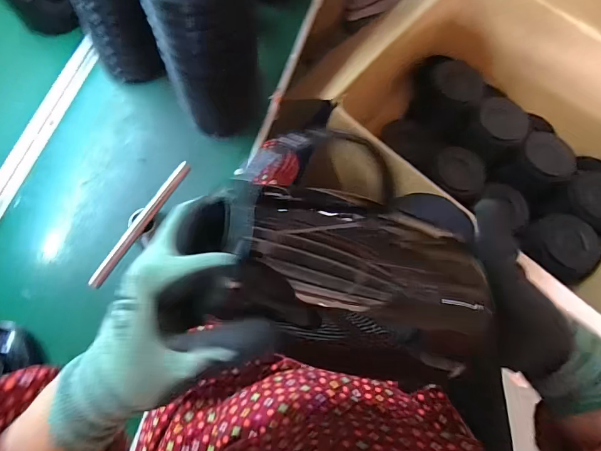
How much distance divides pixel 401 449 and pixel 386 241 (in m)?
0.151

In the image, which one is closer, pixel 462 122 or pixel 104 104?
pixel 104 104

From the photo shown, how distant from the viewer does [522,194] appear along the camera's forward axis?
906 mm

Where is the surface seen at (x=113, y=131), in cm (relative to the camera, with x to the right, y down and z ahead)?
(-31.3, -15.9, 58.9)

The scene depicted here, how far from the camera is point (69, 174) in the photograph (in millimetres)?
567

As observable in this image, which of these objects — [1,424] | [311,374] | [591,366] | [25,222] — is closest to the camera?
[1,424]

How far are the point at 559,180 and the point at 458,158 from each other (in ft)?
0.690

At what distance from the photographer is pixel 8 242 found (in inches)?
21.16

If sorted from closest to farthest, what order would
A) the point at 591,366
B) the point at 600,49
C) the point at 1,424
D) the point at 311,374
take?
the point at 1,424 < the point at 591,366 < the point at 311,374 < the point at 600,49

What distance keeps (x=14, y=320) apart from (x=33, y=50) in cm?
61.1

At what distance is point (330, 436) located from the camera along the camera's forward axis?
30.2 centimetres

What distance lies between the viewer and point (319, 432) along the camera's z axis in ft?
1.011

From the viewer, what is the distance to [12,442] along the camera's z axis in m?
0.238

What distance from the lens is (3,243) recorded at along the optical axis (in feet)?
1.762

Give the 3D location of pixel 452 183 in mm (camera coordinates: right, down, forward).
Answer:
(367, -111, 952)

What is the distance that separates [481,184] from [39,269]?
0.908 meters

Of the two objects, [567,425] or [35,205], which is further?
[35,205]

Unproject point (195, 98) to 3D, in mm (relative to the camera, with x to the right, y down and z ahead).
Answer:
(-154, -187, 520)

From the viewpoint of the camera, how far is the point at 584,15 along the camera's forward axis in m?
0.860

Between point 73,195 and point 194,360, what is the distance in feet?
1.566

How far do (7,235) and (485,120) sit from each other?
0.946m

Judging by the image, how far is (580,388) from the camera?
1.031ft

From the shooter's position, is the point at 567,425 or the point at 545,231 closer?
the point at 567,425
